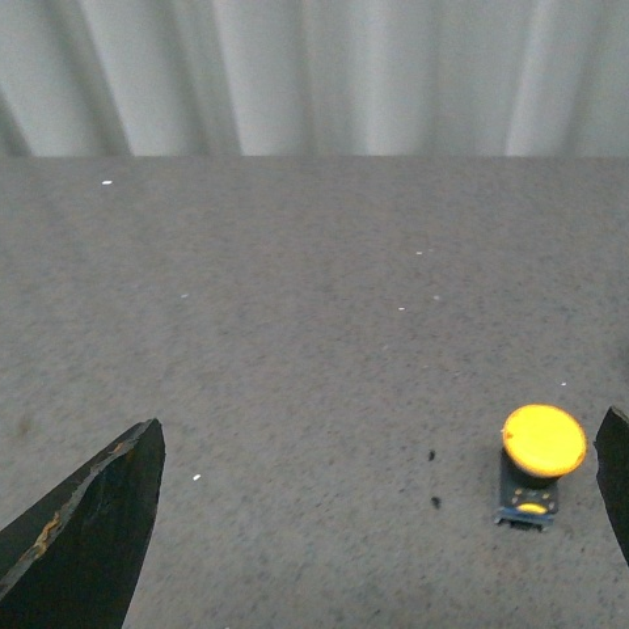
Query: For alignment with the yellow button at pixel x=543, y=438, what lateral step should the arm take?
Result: 9.7 centimeters to the right
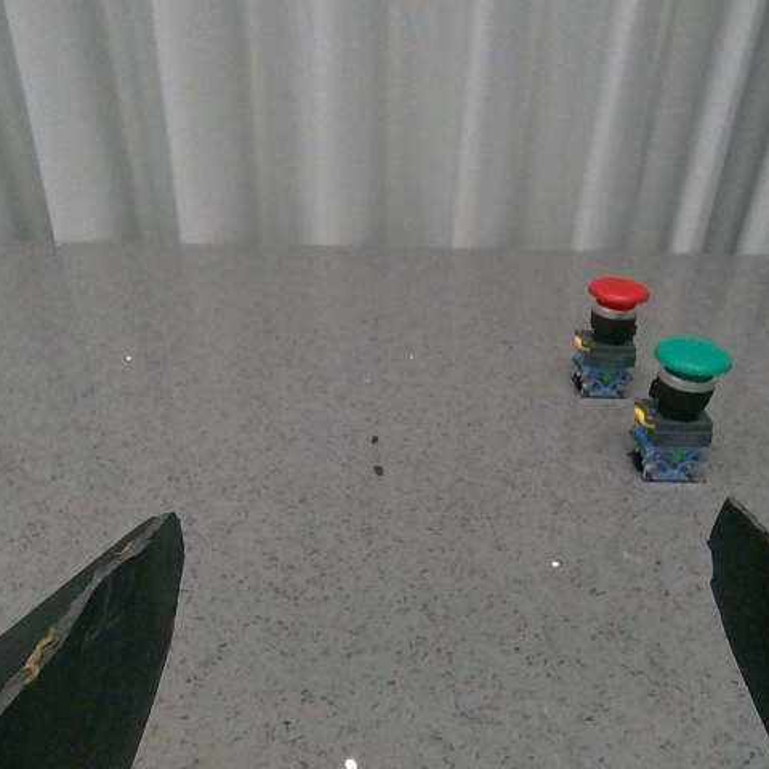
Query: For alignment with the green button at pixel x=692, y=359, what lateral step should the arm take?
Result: 15.3 centimeters to the right
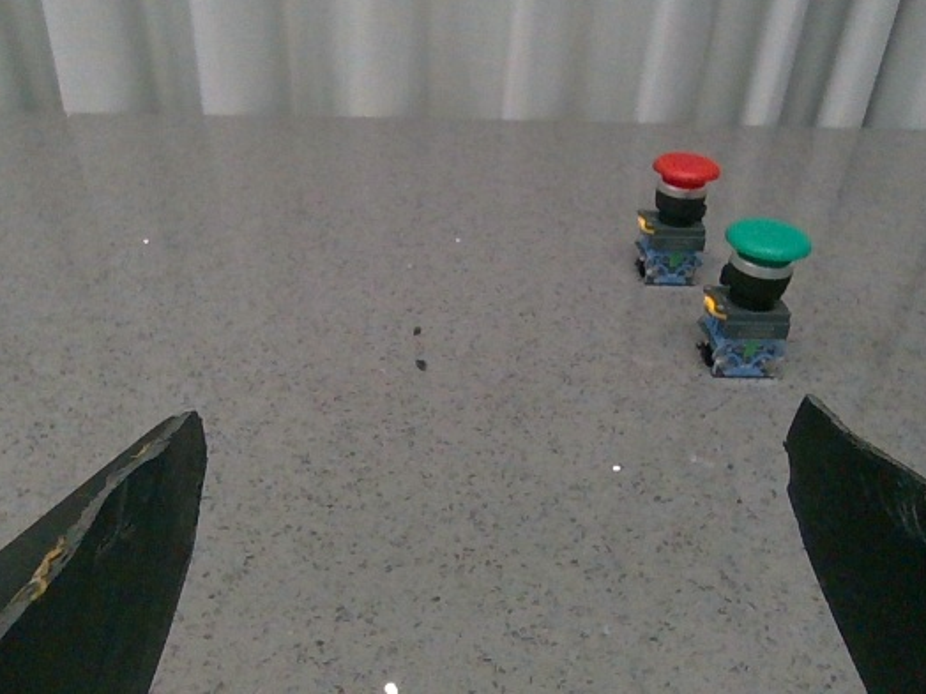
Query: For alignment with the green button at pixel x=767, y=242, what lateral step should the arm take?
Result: 15.3 centimeters to the right
